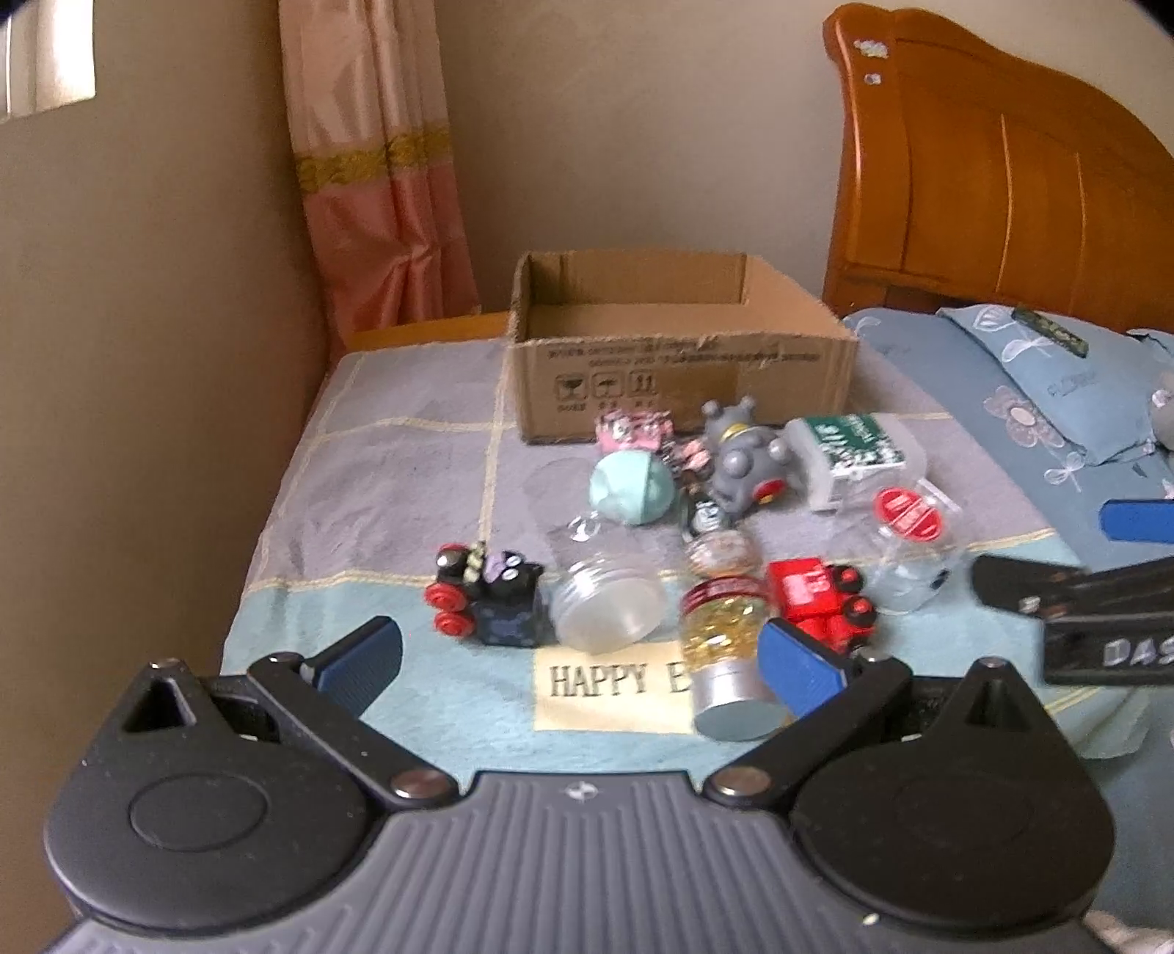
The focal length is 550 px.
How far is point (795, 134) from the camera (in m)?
0.836
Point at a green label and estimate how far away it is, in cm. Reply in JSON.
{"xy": [853, 442], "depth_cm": 31.5}
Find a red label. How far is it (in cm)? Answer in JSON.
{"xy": [899, 508], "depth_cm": 27.1}
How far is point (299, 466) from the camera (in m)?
0.375
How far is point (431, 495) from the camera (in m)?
0.345
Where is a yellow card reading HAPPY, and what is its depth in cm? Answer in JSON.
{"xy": [637, 687], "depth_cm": 24.1}
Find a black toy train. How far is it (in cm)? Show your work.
Pixel: (483, 594)
Endpoints: (434, 581), (544, 607)
Size in pixels = √((544 - 434)² + (607 - 581)²) = 113 px
Actual size ≈ 5.1 cm
Distance = focal length × actual size / size in pixels = 550 × 5.1 / 113 = 24.8 cm
